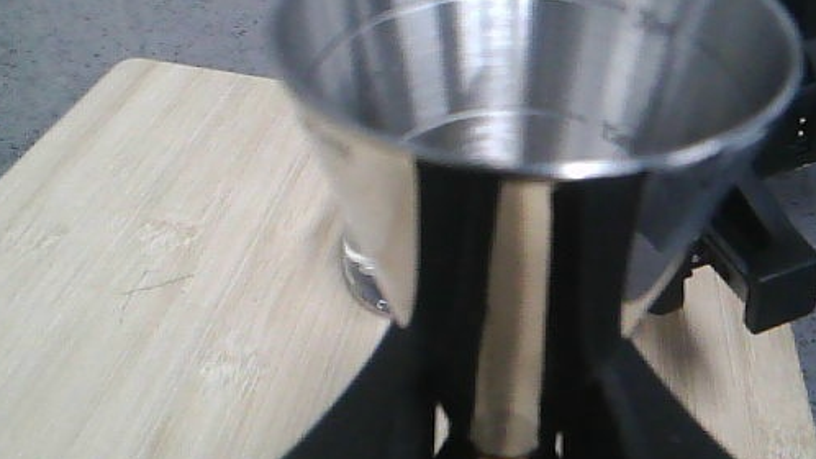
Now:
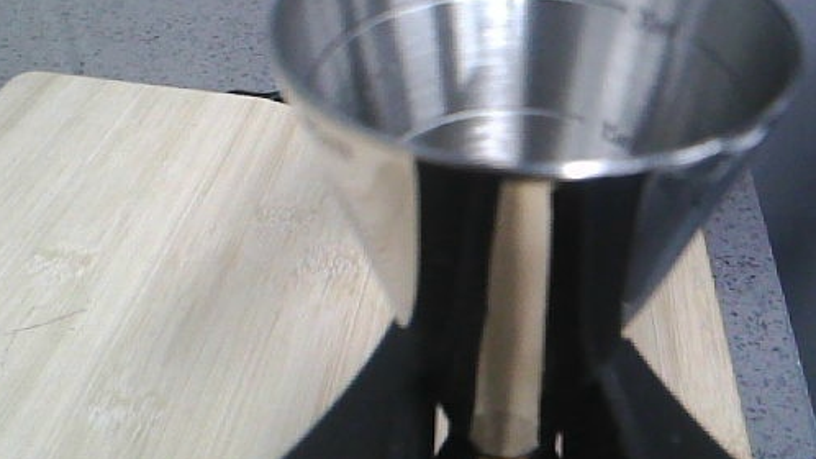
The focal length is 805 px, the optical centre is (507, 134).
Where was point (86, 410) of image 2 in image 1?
[198, 364]
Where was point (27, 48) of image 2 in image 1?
[124, 37]
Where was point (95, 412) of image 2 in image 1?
[207, 366]
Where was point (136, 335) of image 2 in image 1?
[241, 299]
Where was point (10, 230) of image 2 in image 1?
[122, 200]
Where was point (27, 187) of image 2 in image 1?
[135, 163]
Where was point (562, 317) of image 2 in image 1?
on the gripper
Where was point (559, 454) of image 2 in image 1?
on the gripper
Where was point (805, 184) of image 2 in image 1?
out of view
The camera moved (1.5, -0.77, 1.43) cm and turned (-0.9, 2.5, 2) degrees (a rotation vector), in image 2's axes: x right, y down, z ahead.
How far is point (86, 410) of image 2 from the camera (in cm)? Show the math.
Same point in image 1: (198, 364)
Lens distortion: small
With the camera's turn undone = (198, 364) rotated by (0.9, -2.5, -2) degrees = (167, 366)
Shift in x = 167 - 86 = 81 px
Pixels from centre = 167 - 507 = -340 px
Depth = (focal length × move right - pixels from centre × move ahead) / shift = (805 × 1.5 - (-340) × 1.43) / 81 = (1207.5 - (-486.2)) / 81 = 1693.7 / 81 = 20.9 cm
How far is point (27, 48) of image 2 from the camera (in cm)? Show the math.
Same point in image 1: (124, 37)
Lens distortion: small
With the camera's turn undone = (124, 37) rotated by (0.9, -2.5, -2) degrees = (76, 36)
Shift in x = 76 - 27 = 49 px
Pixels from centre = 76 - 507 = -431 px
Depth = (focal length × move right - pixels from centre × move ahead) / shift = (805 × 1.5 - (-431) × 1.43) / 49 = (1207.5 - (-616.33)) / 49 = 1823.83 / 49 = 37.2 cm
